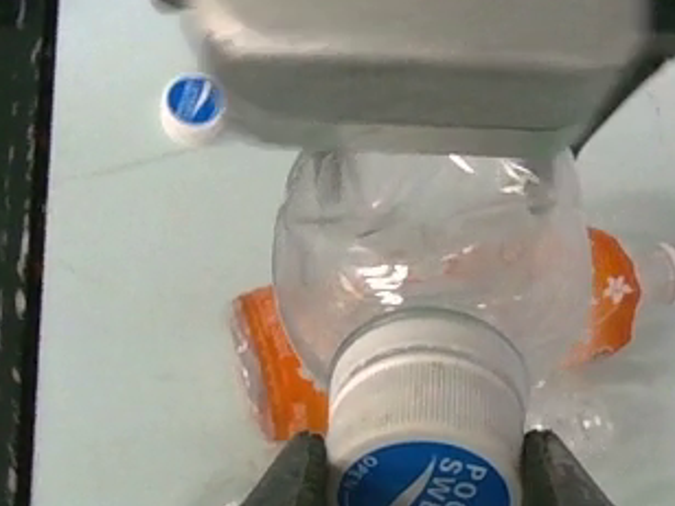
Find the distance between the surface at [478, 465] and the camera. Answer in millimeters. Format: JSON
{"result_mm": 130}
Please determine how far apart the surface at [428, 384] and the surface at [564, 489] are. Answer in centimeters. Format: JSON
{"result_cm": 3.1}
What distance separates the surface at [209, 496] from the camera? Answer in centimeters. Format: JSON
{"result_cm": 40.1}
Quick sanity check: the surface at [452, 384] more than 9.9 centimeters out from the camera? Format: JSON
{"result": true}
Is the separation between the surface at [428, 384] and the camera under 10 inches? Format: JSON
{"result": true}
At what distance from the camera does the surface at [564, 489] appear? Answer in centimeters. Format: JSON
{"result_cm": 10.7}
